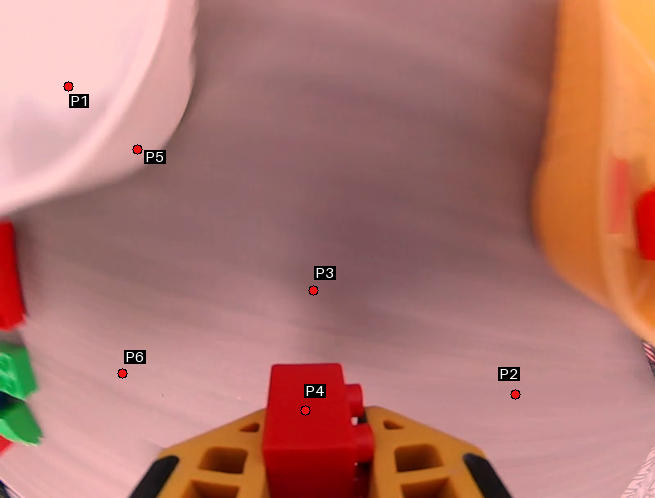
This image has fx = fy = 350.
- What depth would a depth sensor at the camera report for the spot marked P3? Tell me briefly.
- Maybe 14.7cm.
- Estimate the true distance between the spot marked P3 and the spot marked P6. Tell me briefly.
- Roughly 11.2cm.
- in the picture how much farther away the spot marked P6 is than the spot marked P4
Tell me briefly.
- 8.3cm.
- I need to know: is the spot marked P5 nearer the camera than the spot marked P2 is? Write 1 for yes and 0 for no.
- 1
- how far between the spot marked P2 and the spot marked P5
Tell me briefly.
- Somewhere around 21.9cm.
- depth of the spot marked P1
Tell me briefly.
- Close to 12.8cm.
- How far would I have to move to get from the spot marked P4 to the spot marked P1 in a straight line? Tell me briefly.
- About 19.5cm apart.
